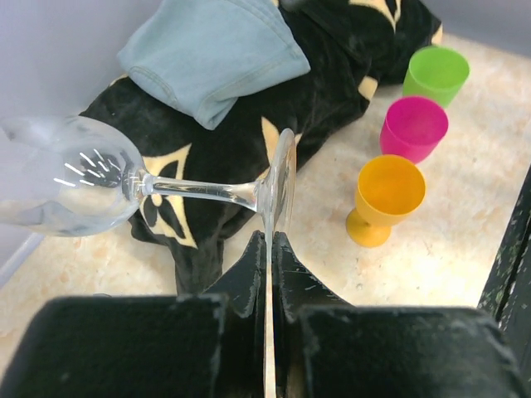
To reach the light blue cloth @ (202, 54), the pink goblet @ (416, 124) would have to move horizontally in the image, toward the left.
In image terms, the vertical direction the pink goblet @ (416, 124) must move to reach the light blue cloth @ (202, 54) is up.
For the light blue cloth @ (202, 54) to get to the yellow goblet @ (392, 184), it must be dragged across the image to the right.
